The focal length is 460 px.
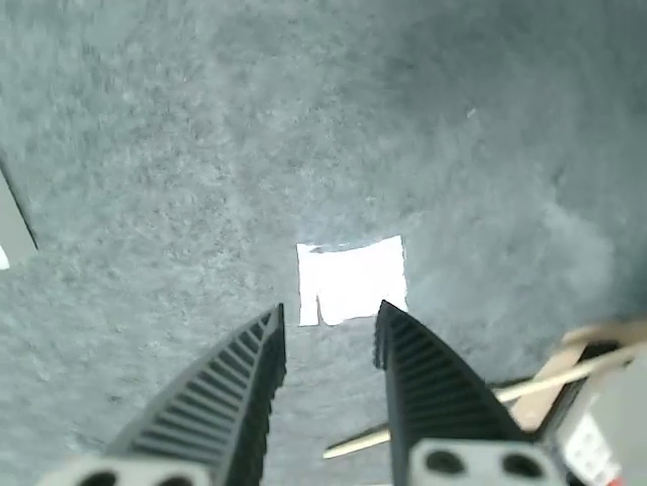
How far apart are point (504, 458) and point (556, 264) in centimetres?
16.7

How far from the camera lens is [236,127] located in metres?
0.222

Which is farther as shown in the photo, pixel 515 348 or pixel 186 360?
pixel 186 360

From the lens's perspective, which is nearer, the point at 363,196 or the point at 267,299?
the point at 363,196

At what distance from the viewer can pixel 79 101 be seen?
23.2 cm

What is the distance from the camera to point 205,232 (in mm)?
242

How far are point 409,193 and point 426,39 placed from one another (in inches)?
2.63

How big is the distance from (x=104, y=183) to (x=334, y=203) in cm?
12.3

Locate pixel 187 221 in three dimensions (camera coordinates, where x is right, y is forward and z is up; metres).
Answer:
(-0.071, 0.241, 0.013)

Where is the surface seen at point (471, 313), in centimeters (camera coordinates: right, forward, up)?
(7.5, 23.0, -3.4)

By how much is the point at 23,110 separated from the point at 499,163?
0.240 metres

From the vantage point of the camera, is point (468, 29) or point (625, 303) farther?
point (625, 303)

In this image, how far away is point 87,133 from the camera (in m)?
0.236

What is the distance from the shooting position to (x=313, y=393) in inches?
10.23

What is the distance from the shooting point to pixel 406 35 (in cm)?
19.8

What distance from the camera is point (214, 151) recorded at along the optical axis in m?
0.228

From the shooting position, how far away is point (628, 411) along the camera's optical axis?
0.187 m

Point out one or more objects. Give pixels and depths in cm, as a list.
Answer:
- thin wooden stick (526, 388): 23.7 cm
- white paper scrap (351, 281): 23.6 cm
